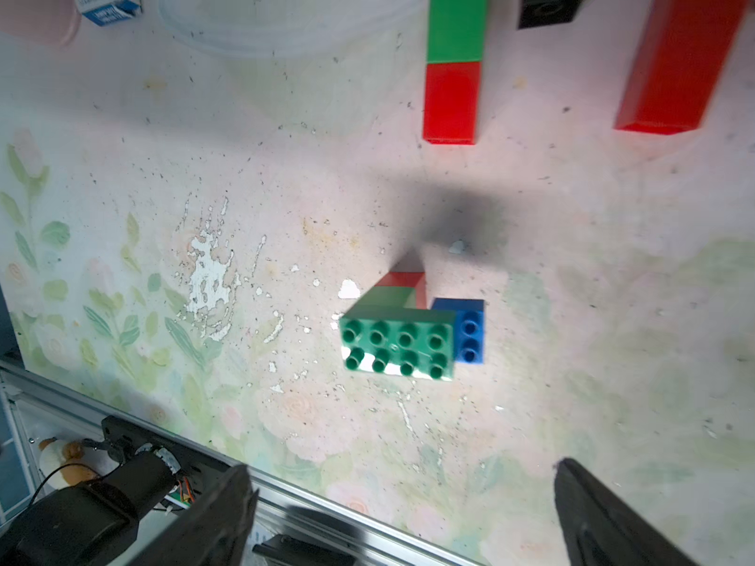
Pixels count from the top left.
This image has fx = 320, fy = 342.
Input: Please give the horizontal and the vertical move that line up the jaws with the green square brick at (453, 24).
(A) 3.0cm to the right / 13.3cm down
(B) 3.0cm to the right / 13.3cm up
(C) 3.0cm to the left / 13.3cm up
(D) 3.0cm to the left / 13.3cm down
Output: (B) 3.0cm to the right / 13.3cm up
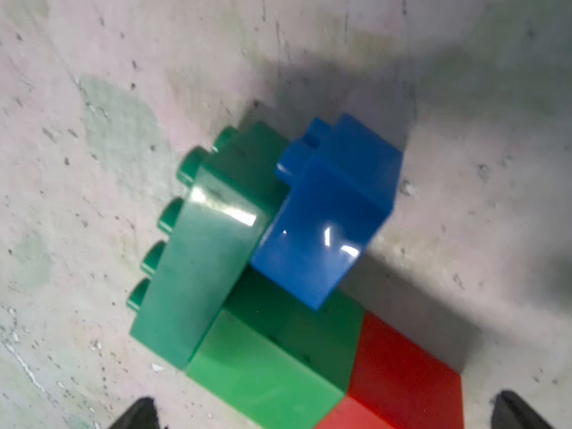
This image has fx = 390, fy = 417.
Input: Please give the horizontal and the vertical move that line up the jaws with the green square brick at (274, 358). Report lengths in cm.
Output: 1.2cm to the left / 0.3cm up
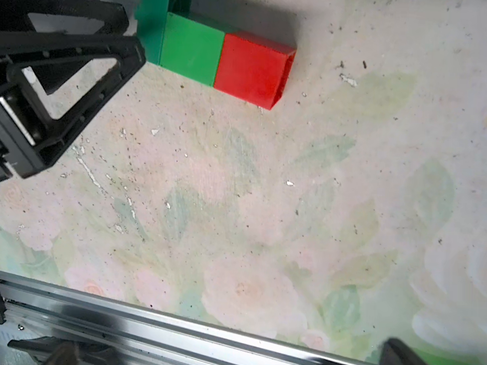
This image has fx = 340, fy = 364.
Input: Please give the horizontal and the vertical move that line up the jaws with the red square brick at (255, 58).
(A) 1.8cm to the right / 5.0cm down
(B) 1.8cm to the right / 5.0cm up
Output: (B) 1.8cm to the right / 5.0cm up
